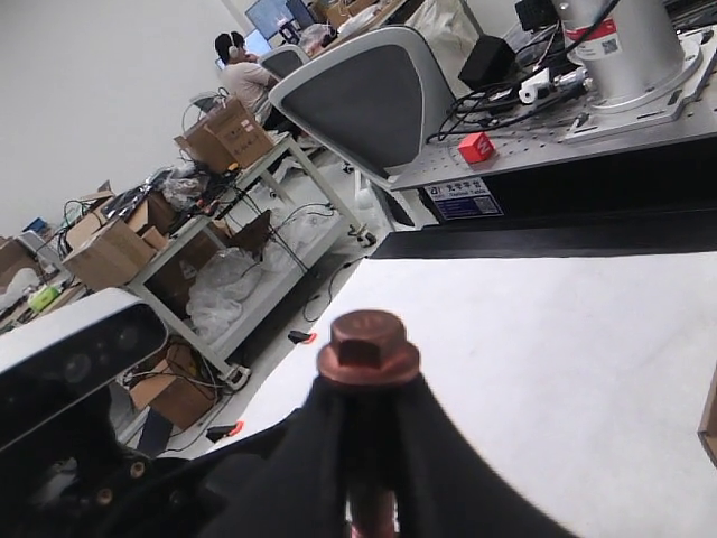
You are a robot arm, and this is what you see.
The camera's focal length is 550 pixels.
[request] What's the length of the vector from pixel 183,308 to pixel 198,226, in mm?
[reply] Straight line: 494 millimetres.
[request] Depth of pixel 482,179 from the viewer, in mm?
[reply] Looks like 675 millimetres.
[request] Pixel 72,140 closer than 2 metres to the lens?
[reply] No.
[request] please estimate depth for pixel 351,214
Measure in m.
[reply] The camera is 2.354 metres from pixel 351,214.
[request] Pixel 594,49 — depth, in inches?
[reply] Approximately 23.2 inches.
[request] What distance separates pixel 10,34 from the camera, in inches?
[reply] I'd say 123.7 inches.
